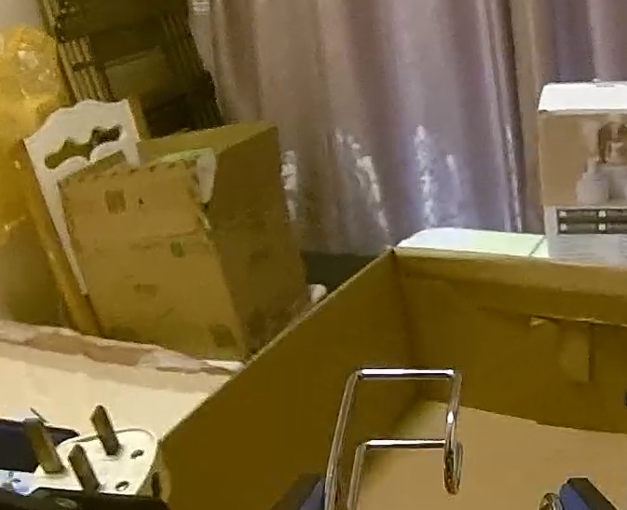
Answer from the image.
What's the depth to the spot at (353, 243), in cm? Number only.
198.8
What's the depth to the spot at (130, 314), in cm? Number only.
138.5
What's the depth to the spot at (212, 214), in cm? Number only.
119.9
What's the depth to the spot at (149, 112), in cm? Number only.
188.1
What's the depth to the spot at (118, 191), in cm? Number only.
128.7
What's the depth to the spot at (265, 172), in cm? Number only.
132.3
